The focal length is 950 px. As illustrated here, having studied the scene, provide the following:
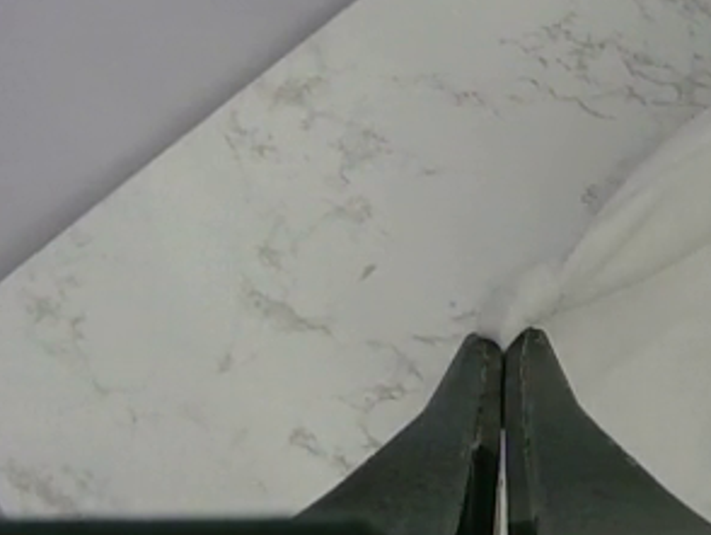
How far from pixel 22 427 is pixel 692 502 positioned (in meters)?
0.445

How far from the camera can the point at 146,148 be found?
0.702m

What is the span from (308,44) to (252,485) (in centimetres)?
30.3

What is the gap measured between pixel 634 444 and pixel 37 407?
0.403 meters

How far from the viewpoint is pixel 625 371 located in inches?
21.57

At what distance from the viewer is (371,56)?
0.663m

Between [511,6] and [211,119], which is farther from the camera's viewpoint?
[211,119]

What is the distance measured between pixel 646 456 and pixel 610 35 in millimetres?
272

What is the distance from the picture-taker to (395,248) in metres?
0.621

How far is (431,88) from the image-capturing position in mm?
640

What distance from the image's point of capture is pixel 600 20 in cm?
60.7

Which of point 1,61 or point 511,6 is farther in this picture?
point 511,6

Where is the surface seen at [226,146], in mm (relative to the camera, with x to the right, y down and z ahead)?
(-88, -86, 687)

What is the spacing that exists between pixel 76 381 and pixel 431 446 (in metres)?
0.621

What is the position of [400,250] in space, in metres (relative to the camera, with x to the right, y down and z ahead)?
(0.031, -0.011, 0.619)

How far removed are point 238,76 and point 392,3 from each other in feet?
0.397

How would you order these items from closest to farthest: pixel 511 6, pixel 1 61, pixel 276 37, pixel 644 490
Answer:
pixel 644 490
pixel 1 61
pixel 511 6
pixel 276 37

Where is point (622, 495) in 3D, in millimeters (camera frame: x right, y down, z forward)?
(23, 20, 81)

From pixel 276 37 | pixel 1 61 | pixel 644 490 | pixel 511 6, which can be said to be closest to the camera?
pixel 644 490

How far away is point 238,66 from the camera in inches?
26.78

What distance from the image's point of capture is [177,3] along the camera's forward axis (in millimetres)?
607

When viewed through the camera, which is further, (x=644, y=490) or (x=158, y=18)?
(x=158, y=18)

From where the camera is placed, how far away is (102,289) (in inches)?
27.30
